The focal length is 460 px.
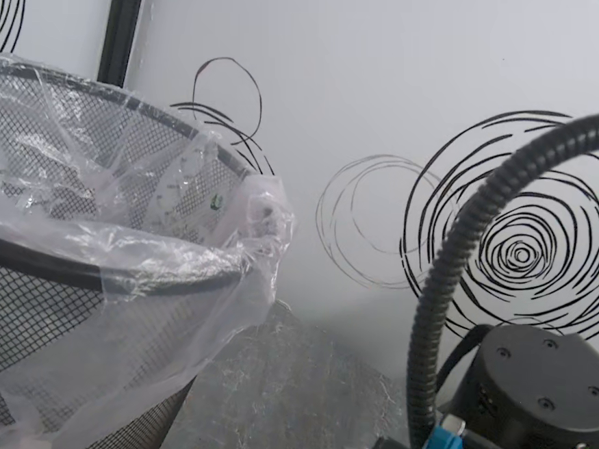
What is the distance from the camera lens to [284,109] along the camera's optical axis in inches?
28.07

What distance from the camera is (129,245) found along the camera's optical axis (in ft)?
0.63

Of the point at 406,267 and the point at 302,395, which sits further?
the point at 406,267

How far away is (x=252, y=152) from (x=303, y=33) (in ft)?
0.57

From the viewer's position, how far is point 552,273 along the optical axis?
2.136 feet

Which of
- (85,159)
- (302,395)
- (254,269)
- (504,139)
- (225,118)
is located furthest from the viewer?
(225,118)

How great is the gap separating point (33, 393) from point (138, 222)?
199 mm

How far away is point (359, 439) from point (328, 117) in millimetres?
421

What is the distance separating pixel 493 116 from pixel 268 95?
31.3cm

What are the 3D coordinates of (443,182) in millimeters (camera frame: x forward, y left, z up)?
(667, -199, 50)

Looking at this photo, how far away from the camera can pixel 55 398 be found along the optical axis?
0.685ft

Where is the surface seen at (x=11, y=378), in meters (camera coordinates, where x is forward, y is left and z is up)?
(0.203, 0.137, -0.068)

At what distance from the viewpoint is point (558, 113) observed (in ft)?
2.00

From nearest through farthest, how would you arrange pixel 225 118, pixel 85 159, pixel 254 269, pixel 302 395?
pixel 254 269 < pixel 85 159 < pixel 302 395 < pixel 225 118

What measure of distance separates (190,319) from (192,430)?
29.2 centimetres

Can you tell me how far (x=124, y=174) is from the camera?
15.13 inches

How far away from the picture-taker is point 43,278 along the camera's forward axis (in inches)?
7.05

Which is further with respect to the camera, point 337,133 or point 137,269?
point 337,133

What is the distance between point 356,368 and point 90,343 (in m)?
0.54

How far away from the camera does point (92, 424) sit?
228 millimetres

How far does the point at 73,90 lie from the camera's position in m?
0.36

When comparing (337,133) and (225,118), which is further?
(225,118)

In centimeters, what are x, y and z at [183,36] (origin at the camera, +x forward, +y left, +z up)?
(73.6, 17.9, 26.0)
